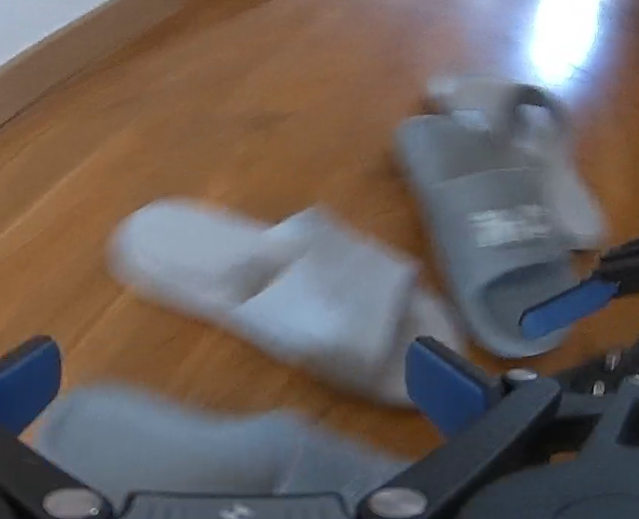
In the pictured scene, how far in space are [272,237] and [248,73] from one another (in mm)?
278

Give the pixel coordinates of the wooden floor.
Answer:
[86,138]

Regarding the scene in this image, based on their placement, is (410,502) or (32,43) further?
(32,43)

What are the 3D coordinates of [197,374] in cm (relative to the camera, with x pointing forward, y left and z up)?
(39.3, 8.5, -8.3)

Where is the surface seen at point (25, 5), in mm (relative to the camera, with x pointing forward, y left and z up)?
(506, 313, 275)

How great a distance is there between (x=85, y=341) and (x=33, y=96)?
0.33m

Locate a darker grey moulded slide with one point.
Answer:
[497, 213]

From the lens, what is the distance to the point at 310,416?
1.249ft

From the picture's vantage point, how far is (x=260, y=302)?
0.43 metres

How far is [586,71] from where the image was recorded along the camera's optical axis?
0.77 metres

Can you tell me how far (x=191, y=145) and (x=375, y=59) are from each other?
293 millimetres

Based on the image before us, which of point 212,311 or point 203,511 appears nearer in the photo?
point 203,511

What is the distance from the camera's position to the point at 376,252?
1.537ft

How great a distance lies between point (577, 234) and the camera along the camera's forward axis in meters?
0.51

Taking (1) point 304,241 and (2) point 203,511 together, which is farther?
(1) point 304,241

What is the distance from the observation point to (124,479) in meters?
0.33

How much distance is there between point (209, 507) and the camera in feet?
0.21

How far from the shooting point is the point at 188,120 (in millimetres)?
594

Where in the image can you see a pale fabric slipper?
[273, 280]

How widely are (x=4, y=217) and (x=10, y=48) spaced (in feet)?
0.64
